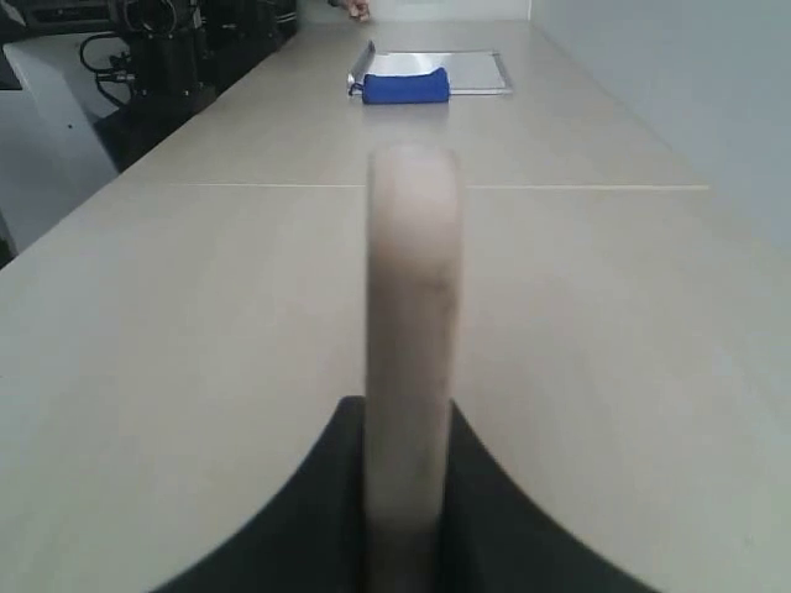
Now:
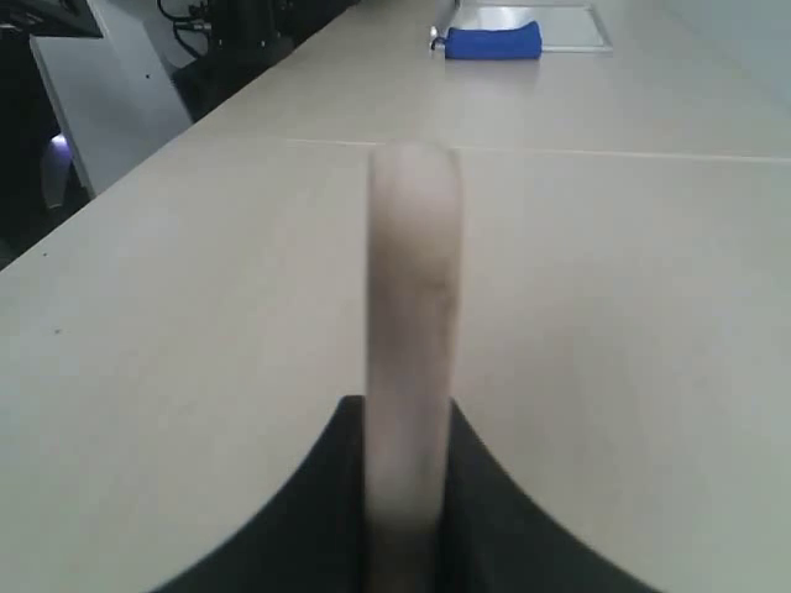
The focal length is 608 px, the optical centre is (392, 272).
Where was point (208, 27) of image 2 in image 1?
[131, 78]
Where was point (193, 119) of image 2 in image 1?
[119, 167]
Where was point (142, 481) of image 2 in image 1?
[97, 500]
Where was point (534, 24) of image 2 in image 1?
[442, 69]
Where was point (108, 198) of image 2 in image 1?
[41, 247]
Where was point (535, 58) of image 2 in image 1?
[445, 101]
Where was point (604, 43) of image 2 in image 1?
[506, 86]
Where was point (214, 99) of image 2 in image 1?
[139, 146]
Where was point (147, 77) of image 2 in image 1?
[70, 127]
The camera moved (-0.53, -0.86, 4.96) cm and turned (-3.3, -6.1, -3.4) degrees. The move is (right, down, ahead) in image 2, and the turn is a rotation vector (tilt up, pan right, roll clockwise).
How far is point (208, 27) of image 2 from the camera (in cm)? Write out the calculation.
Same point in image 1: (131, 78)
Lens distortion: small
With the camera's turn undone = (131, 78) rotated by (3.3, 6.1, 3.4) degrees = (213, 34)
Shift in y = 34 − 27 = 7 px, too small to triangulate
Estimated depth ≈ 101.7 cm
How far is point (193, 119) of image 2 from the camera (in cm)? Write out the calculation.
Same point in image 1: (119, 167)
Lens distortion: small
With the camera's turn undone = (119, 167) rotated by (3.3, 6.1, 3.4) degrees = (198, 122)
Shift in x = 198 − 193 = 5 px, too small to triangulate
Estimated depth ≈ 125.3 cm
